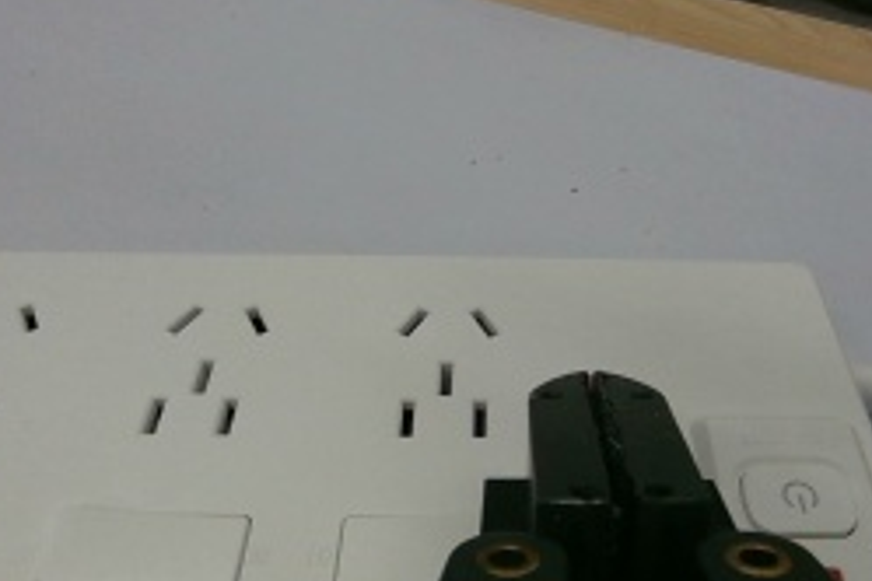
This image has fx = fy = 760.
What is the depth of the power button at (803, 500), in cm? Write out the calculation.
Real span ~ 1.8 cm
Opposite edges: (744, 500), (852, 500)
Span in pixels = 852 - 744 = 108 px
Distance = focal length * real span / span in pixels = 760 * 1.8 / 108 = 12.7 cm
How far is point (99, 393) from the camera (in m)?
0.134
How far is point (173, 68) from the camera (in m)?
0.251
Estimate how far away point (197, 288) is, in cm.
15.1
